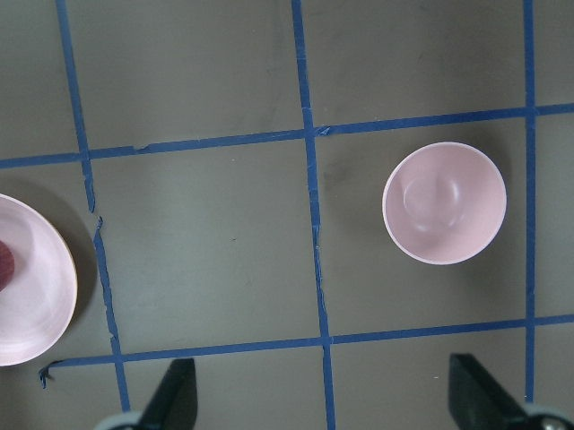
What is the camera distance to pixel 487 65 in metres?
0.431

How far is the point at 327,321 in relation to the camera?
477 millimetres

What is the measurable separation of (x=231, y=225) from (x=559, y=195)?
14.17 inches

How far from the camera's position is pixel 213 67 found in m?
0.432

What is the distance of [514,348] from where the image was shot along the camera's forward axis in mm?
483

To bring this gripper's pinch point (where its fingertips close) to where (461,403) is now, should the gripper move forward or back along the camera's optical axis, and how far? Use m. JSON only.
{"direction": "back", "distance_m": 0.025}

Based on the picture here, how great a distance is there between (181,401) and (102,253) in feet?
1.247

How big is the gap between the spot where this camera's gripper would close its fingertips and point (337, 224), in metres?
0.306

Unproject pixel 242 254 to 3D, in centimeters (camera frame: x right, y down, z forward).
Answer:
(-5.1, 4.3, 46.5)

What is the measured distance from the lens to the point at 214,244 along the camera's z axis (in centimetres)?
46.2

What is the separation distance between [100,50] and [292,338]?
375 mm

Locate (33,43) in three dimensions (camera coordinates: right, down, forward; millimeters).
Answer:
(-263, -179, 428)

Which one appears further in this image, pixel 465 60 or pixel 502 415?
pixel 465 60

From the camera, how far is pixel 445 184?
0.445 metres

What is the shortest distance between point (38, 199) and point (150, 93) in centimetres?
17.0

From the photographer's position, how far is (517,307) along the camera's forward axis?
475 mm

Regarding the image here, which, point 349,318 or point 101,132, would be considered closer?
point 101,132

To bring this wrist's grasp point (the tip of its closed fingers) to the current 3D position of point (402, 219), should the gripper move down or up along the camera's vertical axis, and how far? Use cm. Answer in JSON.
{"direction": "up", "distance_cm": 5.5}

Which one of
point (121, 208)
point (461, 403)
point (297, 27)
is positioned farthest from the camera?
point (121, 208)

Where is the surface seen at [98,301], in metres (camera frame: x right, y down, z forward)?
(-0.216, 0.097, 0.473)

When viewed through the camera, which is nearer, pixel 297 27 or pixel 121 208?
pixel 297 27

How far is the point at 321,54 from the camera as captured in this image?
0.430 m

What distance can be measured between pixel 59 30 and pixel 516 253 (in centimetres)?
54.4

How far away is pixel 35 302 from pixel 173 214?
18.8 centimetres

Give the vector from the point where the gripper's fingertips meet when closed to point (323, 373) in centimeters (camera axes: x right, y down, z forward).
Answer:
(2.9, 12.6, 32.7)

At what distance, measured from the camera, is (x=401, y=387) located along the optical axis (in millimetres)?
491

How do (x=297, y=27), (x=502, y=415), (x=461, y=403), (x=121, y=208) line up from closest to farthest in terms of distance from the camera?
(x=502, y=415) < (x=461, y=403) < (x=297, y=27) < (x=121, y=208)
